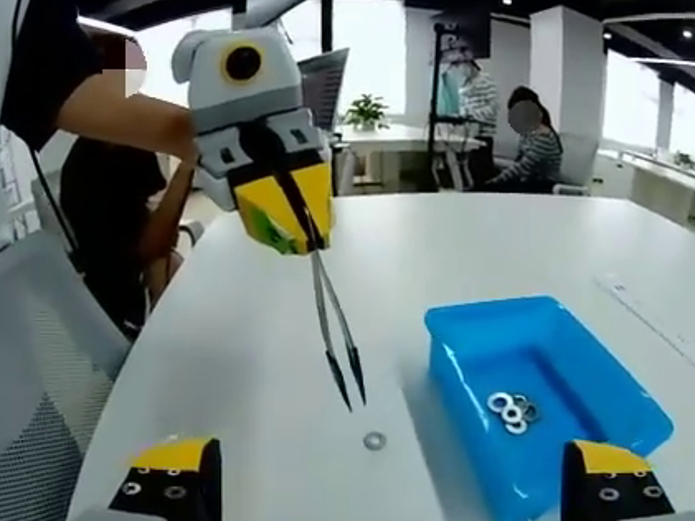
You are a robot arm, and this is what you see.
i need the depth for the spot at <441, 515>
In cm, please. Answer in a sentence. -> The camera sees the spot at <441, 515> at a depth of 15.4 centimetres.
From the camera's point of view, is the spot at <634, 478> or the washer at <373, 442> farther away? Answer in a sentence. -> Of the pair the washer at <373, 442> and the spot at <634, 478>, the one farther out is the washer at <373, 442>.
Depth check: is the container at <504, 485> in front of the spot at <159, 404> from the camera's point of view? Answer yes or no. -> Yes.
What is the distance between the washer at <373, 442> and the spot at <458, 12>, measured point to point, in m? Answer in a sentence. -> The washer at <373, 442> and the spot at <458, 12> sit about 2.078 metres from each other.
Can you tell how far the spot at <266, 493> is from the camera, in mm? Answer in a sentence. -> The z-distance from the camera to the spot at <266, 493> is 175 millimetres.
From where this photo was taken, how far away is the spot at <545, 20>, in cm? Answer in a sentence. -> Looking through the camera, the spot at <545, 20> is about 299.3 centimetres away.
